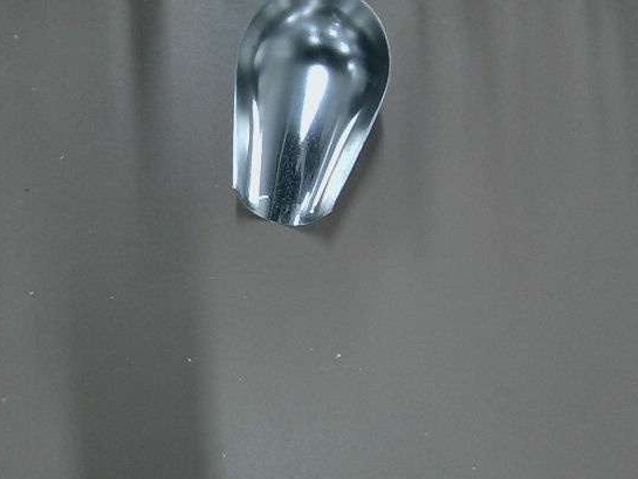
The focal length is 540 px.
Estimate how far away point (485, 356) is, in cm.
37.3
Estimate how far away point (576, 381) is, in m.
0.373
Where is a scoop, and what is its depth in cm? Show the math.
Location: (314, 61)
Edge pixels: (234, 109), (375, 114)
Size in the image = sqrt((375 - 234)^2 + (114 - 109)^2) = 141 px
True size ≈ 9.1 cm
Depth = focal length * true size / size in the image = 540 * 9.1 / 141 = 34.9 cm
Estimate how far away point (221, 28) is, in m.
0.379
